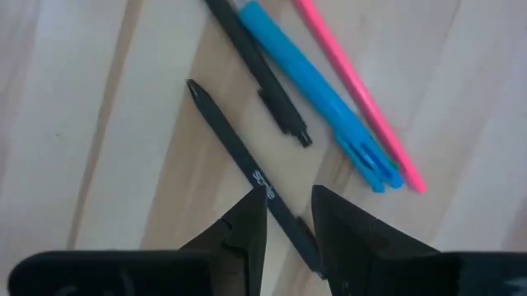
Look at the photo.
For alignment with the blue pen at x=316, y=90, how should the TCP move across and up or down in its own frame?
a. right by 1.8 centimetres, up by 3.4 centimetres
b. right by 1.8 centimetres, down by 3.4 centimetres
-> a
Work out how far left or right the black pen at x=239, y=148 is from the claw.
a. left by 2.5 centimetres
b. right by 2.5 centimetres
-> a
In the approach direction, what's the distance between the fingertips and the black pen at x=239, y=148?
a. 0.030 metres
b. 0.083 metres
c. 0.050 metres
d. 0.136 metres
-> c
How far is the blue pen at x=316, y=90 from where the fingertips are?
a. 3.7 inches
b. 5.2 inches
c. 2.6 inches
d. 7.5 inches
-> c
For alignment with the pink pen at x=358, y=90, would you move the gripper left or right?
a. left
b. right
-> b
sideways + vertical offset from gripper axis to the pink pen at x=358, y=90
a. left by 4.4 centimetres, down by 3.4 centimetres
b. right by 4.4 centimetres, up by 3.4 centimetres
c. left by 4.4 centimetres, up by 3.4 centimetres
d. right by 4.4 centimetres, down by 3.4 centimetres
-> b
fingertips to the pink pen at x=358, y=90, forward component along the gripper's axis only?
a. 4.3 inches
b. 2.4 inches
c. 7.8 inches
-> b
